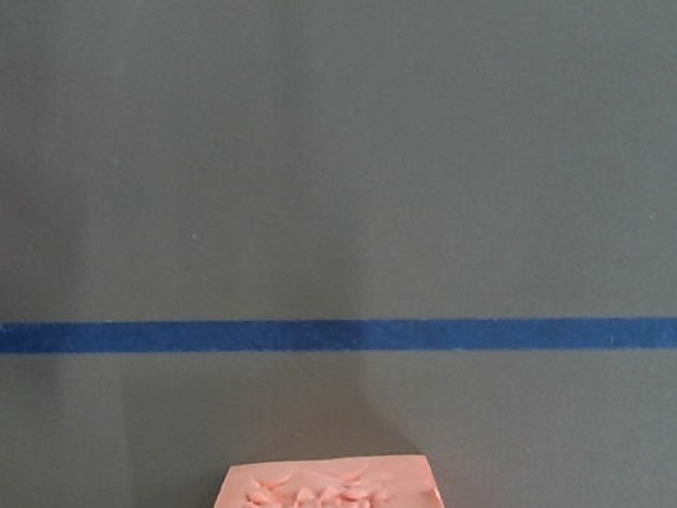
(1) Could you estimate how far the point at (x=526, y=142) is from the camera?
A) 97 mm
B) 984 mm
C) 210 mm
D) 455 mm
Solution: C
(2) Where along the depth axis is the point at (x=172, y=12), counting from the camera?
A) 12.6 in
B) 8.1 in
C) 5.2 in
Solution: B
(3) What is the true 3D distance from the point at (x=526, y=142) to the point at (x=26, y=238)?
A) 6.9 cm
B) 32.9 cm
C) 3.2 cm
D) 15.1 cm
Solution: D
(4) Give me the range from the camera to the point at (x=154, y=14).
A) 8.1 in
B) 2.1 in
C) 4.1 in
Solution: A
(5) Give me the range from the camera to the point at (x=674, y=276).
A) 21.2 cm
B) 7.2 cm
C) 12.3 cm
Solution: A
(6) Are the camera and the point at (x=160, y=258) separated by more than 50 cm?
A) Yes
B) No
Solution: B
